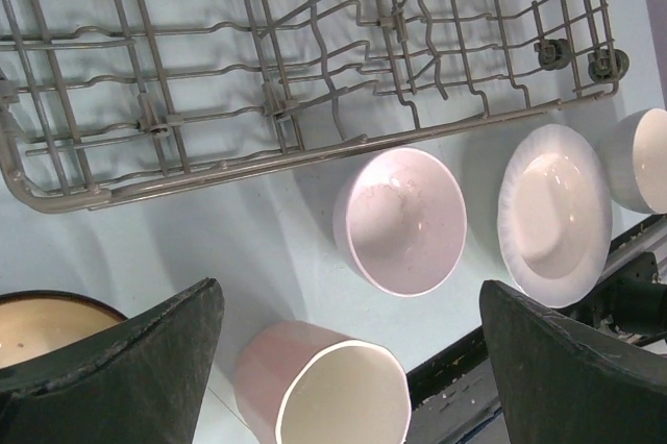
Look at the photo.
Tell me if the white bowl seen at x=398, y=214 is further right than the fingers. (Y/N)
Y
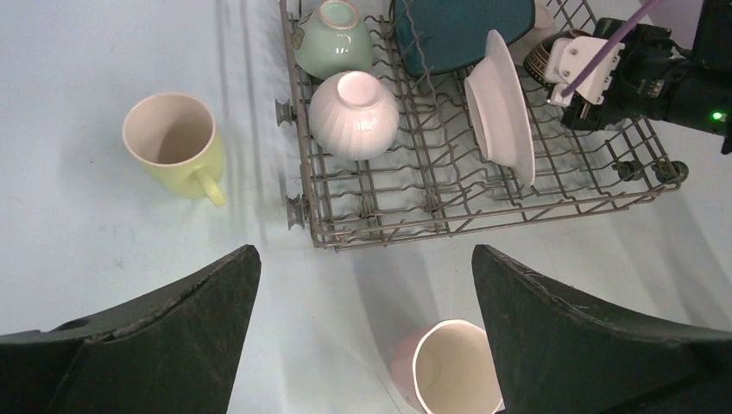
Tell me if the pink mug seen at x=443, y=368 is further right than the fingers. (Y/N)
Y
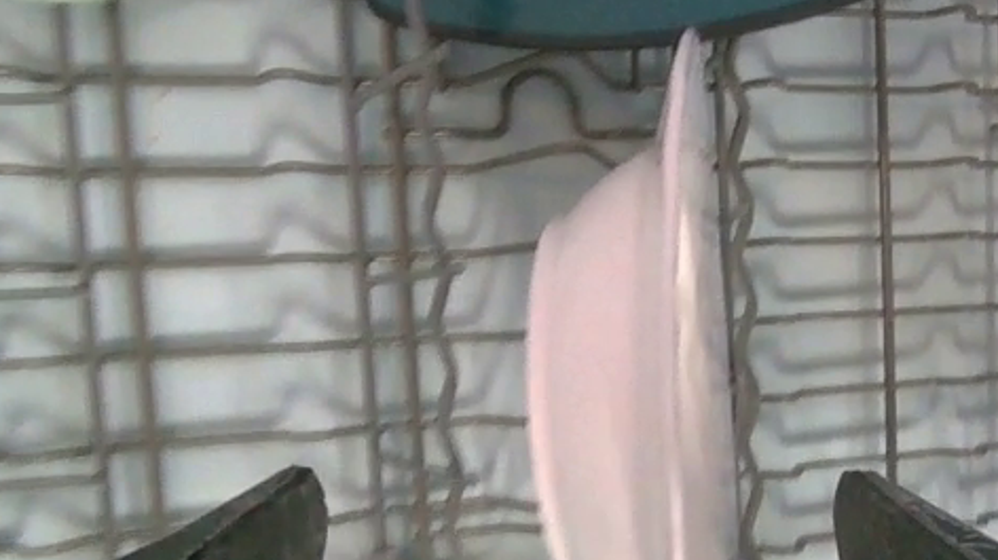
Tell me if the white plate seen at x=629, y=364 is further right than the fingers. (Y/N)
Y
